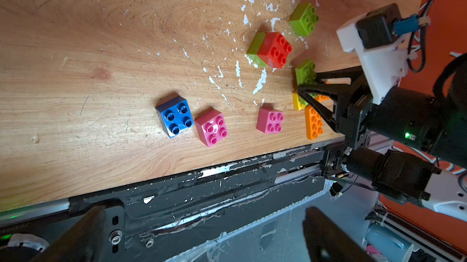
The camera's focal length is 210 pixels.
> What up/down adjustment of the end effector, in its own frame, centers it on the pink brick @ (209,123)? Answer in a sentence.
Shift 1.8 inches down.
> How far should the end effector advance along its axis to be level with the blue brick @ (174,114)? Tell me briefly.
About 5.0 inches along the axis.
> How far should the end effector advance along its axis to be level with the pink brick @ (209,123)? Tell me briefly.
About 5.8 inches along the axis.
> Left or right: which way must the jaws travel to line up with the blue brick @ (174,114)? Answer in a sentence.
I'm going with left.
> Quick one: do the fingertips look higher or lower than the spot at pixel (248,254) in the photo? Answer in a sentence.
The fingertips are higher in the photo.
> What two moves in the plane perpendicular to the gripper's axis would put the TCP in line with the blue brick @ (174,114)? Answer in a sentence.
It's 1.2 inches left and 0.9 inches down in the gripper's frame.
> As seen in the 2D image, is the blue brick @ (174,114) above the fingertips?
Yes.
